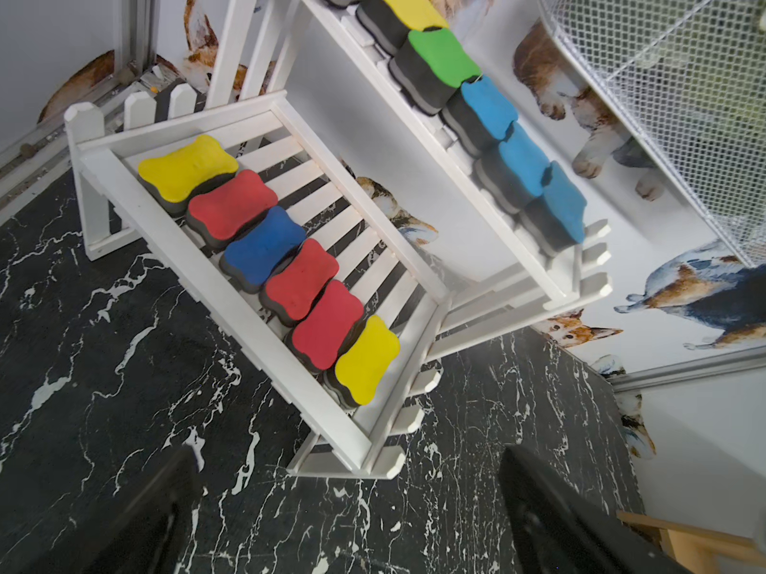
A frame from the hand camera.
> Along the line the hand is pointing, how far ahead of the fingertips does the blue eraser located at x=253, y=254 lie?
around 15.8 cm
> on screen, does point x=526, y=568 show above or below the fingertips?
below
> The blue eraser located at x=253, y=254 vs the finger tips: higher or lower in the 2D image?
higher
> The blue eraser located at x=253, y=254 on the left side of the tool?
yes
